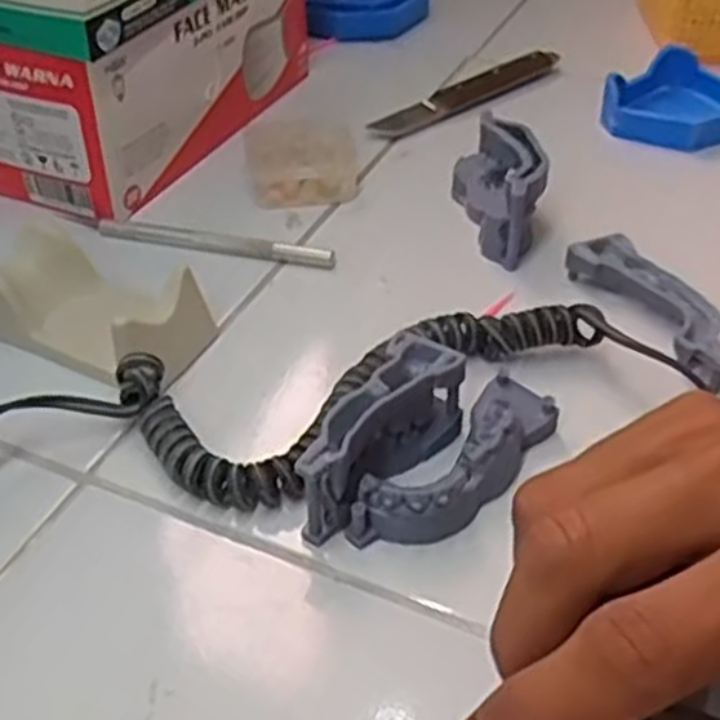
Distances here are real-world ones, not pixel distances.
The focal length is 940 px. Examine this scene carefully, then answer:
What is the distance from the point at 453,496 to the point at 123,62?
24.8cm

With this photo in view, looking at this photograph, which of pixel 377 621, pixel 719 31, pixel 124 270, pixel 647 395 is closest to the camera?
pixel 377 621

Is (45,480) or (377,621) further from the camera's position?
(45,480)

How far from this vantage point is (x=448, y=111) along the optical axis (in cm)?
53.0

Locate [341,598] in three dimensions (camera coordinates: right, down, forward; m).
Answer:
(-0.006, 0.074, 0.296)

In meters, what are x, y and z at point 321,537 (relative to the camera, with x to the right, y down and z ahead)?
(-0.013, 0.058, 0.310)

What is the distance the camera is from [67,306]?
38.7 centimetres

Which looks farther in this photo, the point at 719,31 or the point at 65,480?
the point at 719,31

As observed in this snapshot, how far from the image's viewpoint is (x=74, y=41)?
0.384 metres

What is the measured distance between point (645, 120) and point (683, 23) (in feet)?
0.417

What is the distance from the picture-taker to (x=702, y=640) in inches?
7.78

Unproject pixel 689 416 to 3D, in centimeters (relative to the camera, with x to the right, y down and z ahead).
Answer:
(8.8, 1.5, 25.5)

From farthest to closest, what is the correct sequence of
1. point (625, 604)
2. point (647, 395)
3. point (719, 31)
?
point (719, 31) → point (647, 395) → point (625, 604)

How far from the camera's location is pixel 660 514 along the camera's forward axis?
221 mm

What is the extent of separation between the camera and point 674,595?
20.5 centimetres

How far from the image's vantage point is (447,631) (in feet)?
0.935

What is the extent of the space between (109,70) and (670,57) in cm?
32.7

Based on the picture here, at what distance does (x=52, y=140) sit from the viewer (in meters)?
0.426

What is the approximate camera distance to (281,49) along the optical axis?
53.1 cm

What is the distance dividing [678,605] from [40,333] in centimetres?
26.8

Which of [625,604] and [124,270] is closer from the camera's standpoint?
[625,604]

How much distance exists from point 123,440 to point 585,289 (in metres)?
0.205

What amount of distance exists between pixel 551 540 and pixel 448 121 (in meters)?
0.349
